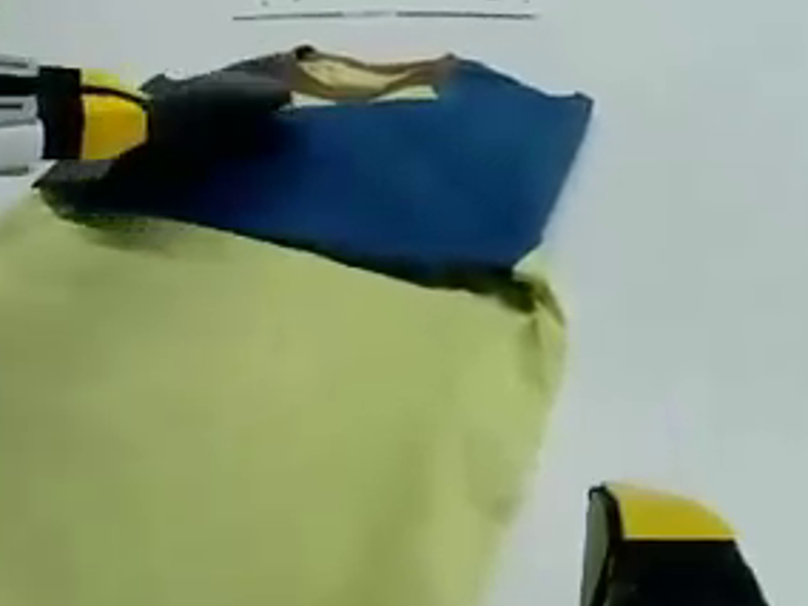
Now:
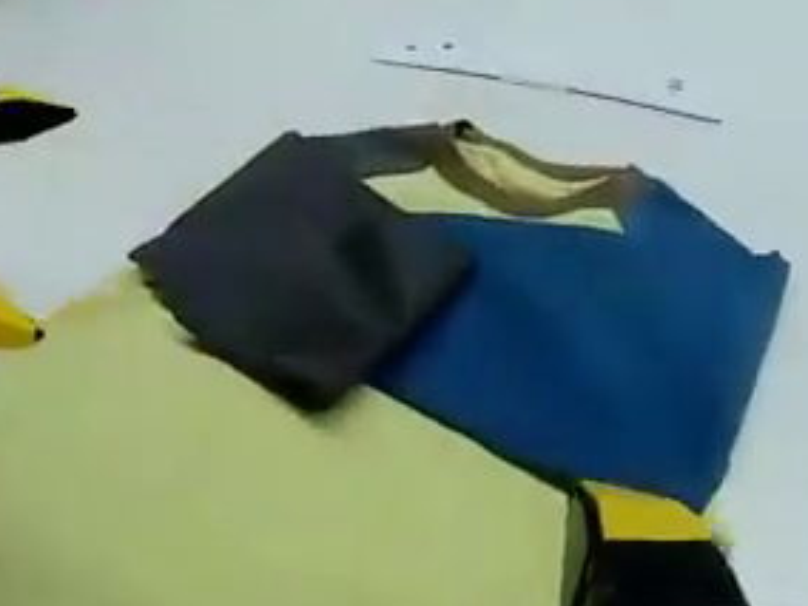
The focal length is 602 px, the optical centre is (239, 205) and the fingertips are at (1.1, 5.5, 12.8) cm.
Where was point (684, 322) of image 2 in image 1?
[491, 150]
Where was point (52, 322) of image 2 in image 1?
out of view
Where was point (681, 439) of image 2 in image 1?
[491, 226]
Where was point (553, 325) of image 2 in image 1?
[378, 167]
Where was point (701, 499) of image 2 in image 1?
[512, 258]
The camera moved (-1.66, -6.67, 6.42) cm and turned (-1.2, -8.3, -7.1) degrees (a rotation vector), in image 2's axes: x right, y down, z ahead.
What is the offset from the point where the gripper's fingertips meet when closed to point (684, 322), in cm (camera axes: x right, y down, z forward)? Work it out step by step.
In image 1: (491, 150)
Lens distortion: too large to triangulate
Depth ≈ 20.6 cm
Right of the camera ≈ 19.4 cm
Down from the camera ≈ 5.1 cm
From the fingertips = (right, down, depth) - fingertips = (19.4, 5.1, 20.6) - (1.1, 5.5, 12.8) = (18.3, -0.4, 7.8) cm
Is that point where the fingertips would close? no
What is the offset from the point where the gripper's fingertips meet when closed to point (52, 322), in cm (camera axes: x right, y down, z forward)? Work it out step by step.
In image 1: out of view, so can't triangulate
Depth ≈ 33.8 cm
Right of the camera ≈ -11.0 cm
Down from the camera ≈ 6.9 cm
From the fingertips = (right, down, depth) - fingertips = (-11.0, 6.9, 33.8) - (1.1, 5.5, 12.8) = (-12.1, 1.4, 21.0) cm
Is that point where the fingertips would close? no
